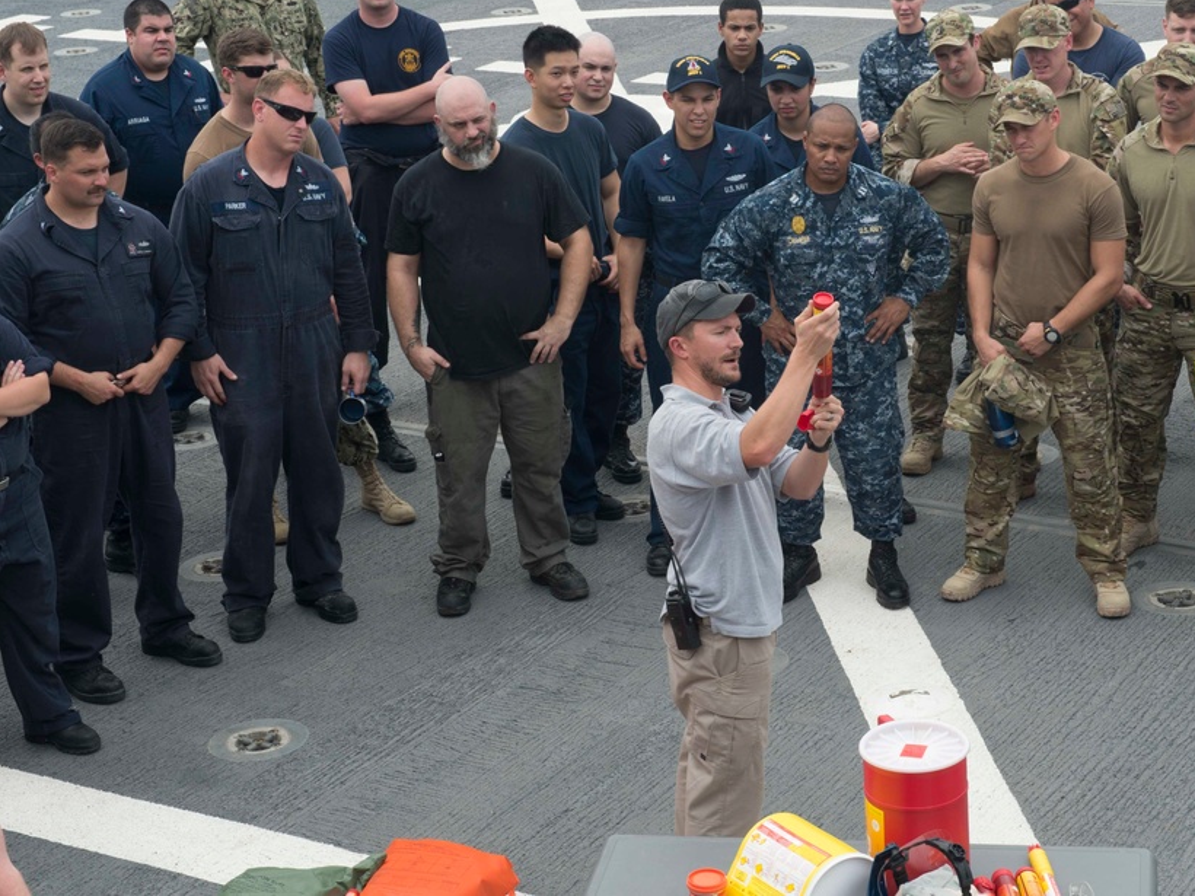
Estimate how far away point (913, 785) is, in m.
3.648
